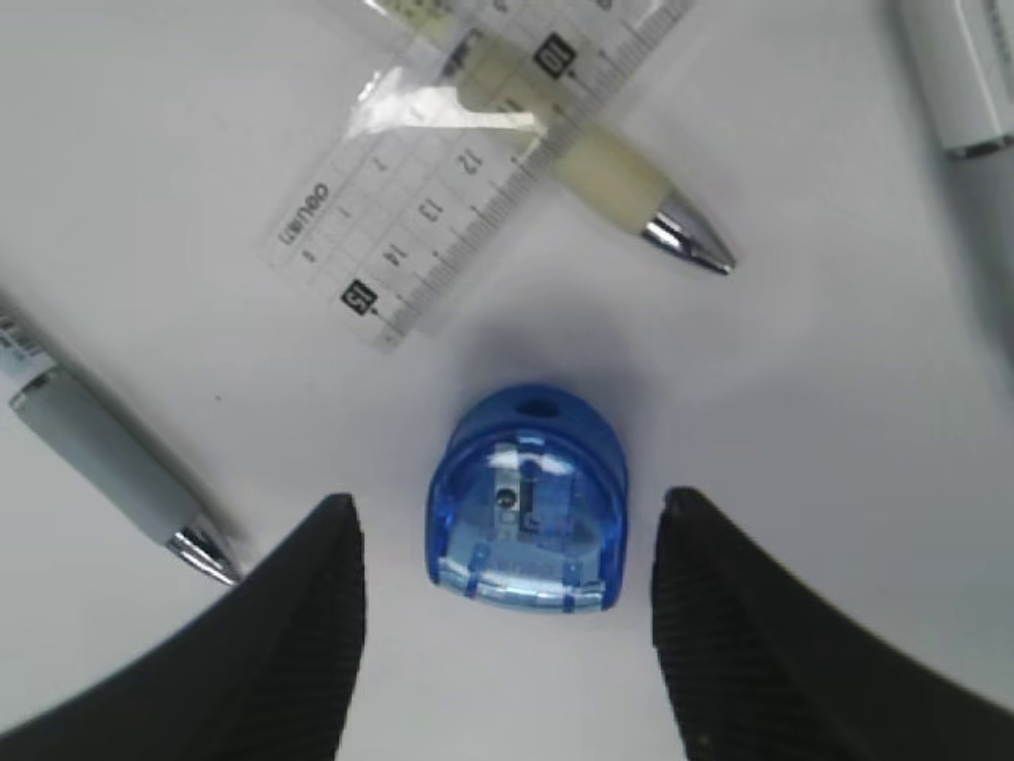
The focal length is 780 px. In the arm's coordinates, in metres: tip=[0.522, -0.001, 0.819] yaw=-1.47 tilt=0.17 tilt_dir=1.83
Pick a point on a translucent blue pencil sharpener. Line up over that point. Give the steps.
Translucent blue pencil sharpener: at (526, 511)
Spot straight below the gripper: (514, 464)
Gap right in the image ≈ 0.003 m
Gap up in the image ≈ -0.009 m
Image right, in the arm's axes = (cos(yaw), sin(yaw)) = (cos(-1.47), sin(-1.47)) = (0.101, -0.995)
Image up, in the arm's axes = (-sin(yaw), cos(yaw)) = (0.995, 0.101)
Move = gap right * image right + gap up * image up = 0.003 * (0.101, -0.995) + (-0.009) * (0.995, 0.101) = (-0.009, -0.004) m
Target = tip + move = (0.522, -0.001) + (-0.009, -0.004) = (0.513, -0.005) m
Distance to move = sqrt((-0.009)^2 + (-0.004)^2) = 0.010 m
Lined up before the move (within 0.02 m)? 0.010 < 0.02, so yes
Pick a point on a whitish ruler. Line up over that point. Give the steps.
Whitish ruler: at (417, 189)
Spot straight below the gripper: (514, 464)
Gap right in the image ≈ -0.018 m
Gap up in the image ≈ 0.044 m
Image right, in the arm's axes = (cos(yaw), sin(yaw)) = (cos(-1.47), sin(-1.47)) = (0.101, -0.995)
Image up, in the arm's axes = (-sin(yaw), cos(yaw)) = (0.995, 0.101)
Move = gap right * image right + gap up * image up = -0.018 * (0.101, -0.995) + 0.044 * (0.995, 0.101) = (0.042, 0.022) m
Target = tip + move = (0.522, -0.001) + (0.042, 0.022) = (0.564, 0.021) m
Distance to move = sqrt(0.042^2 + 0.022^2) = 0.047 m
Lined up before the move (within 0.02 m)? 0.047 >= 0.02, so no
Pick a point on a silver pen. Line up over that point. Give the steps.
Silver pen: at (51, 400)
Spot straight below the gripper: (514, 464)
Gap right in the image ≈ -0.091 m
Gap up in the image ≈ 0.000 m
Image right, in the arm's axes = (cos(yaw), sin(yaw)) = (cos(-1.47), sin(-1.47)) = (0.101, -0.995)
Image up, in the arm's axes = (-sin(yaw), cos(yaw)) = (0.995, 0.101)
Move = gap right * image right + gap up * image up = -0.091 * (0.101, -0.995) + 0.000 * (0.995, 0.101) = (-0.009, 0.091) m
Target = tip + move = (0.522, -0.001) + (-0.009, 0.091) = (0.513, 0.090) m
Distance to move = sqrt((-0.009)^2 + 0.091^2) = 0.091 m
Lined up before the move (within 0.02 m)? 0.091 >= 0.02, so no
